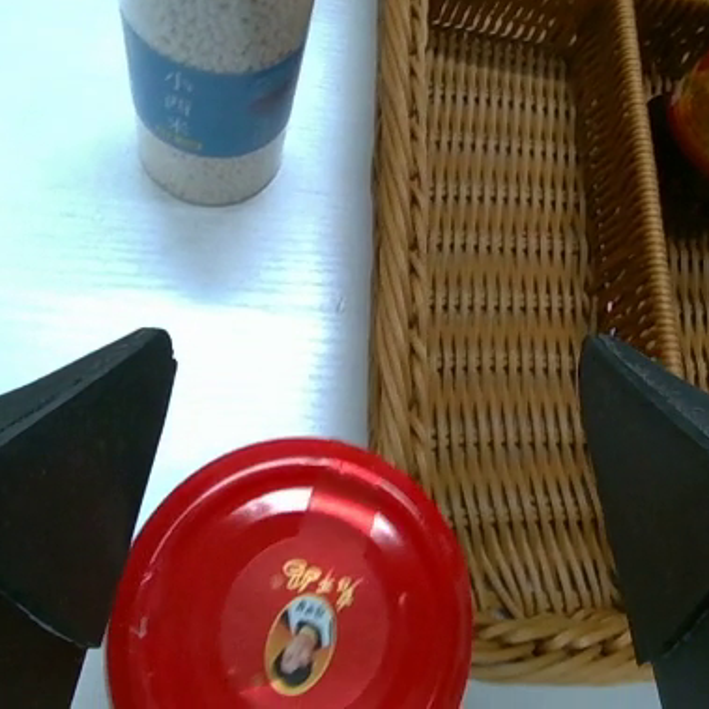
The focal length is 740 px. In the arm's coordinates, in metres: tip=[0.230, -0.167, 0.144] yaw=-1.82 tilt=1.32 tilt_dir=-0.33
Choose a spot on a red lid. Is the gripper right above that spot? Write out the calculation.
Red lid: pixel (296, 573)
Going straight down, the gripper lands at: (278, 458)
Error right in the picture ≈ -0.012 m, after correcting for the viewing angle (in raw pixels, the point is right of the landing spot)
Error up in the picture ≈ -0.042 m
Picture right, in the arm's axes = (cos(yaw), sin(yaw)) = (cos(-1.82), sin(-1.82)) = (-0.247, -0.969)
Picture up, in the arm's axes = (-sin(yaw), cos(yaw)) = (0.969, -0.247)
Move = error right × picture right + error up × picture up = -0.012 × (-0.247, -0.969) + (-0.042) × (0.969, -0.247) = (-0.038, 0.022) m
Goal = tip + move = (0.230, -0.167) + (-0.038, 0.022) = (0.192, -0.145) m
Distance to move = √((-0.038)² + 0.022²) = 0.044 m
Lined up (within 0.02 m)? 0.044 ≥ 0.02, so no
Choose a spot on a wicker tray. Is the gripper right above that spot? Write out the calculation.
Wicker tray: pixel (520, 236)
Going straight down, the gripper lands at: (278, 458)
Error right in the picture ≈ 0.096 m
Error up in the picture ≈ 0.098 m
Picture right, in the arm's axes = (cos(yaw), sin(yaw)) = (cos(-1.82), sin(-1.82)) = (-0.247, -0.969)
Picture up, in the arm's axes = (-sin(yaw), cos(yaw)) = (0.969, -0.247)
Move = error right × picture right + error up × picture up = 0.096 × (-0.247, -0.969) + 0.098 × (0.969, -0.247) = (0.071, -0.117) m
Goal = tip + move = (0.230, -0.167) + (0.071, -0.117) = (0.301, -0.284) m
Distance to move = √(0.071² + (-0.117)²) = 0.137 m
Lined up (within 0.02 m)? 0.137 ≥ 0.02, so no
